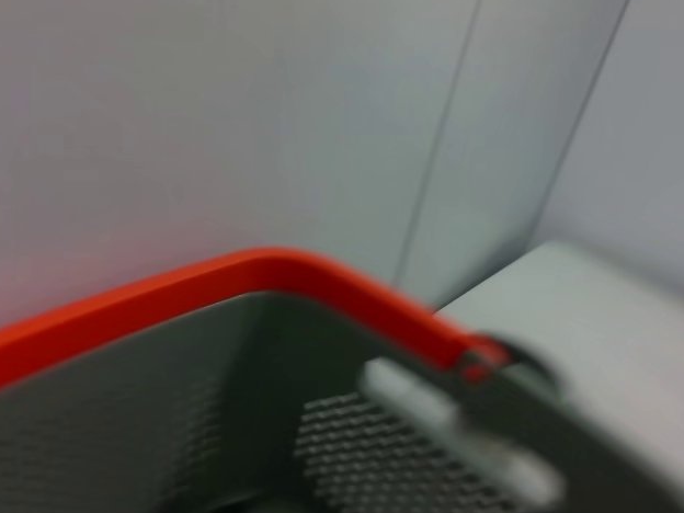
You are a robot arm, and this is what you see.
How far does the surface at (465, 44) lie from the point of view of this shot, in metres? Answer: Approximately 0.463 metres.
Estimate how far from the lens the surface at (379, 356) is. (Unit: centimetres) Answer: Close to 35.1 centimetres.
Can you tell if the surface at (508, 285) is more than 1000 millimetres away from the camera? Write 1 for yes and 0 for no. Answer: 0
